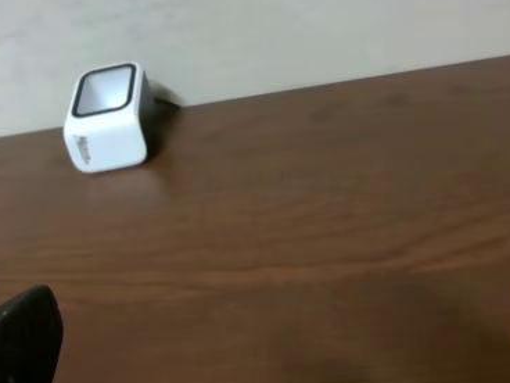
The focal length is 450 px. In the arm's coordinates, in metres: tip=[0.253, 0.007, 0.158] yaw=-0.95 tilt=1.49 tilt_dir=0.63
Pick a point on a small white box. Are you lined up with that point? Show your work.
Small white box: pixel (110, 118)
Where the gripper would land if lowered straight down: below the picture
Error right in the picture: about -0.199 m
Error up in the picture: about 0.367 m
Picture right, in the arm's axes = (cos(yaw), sin(yaw)) = (cos(-0.95), sin(-0.95)) = (0.582, -0.813)
Picture up, in the arm's axes = (-sin(yaw), cos(yaw)) = (0.813, 0.582)
Move = error right * picture right + error up * picture up = -0.199 * (0.582, -0.813) + 0.367 * (0.813, 0.582) = (0.183, 0.375) m
Target = tip + move = (0.253, 0.007) + (0.183, 0.375) = (0.436, 0.382) m
Distance to move = sqrt(0.183^2 + 0.375^2) = 0.417 m
Lined up (within 0.02 m)? 0.417 >= 0.02, so no
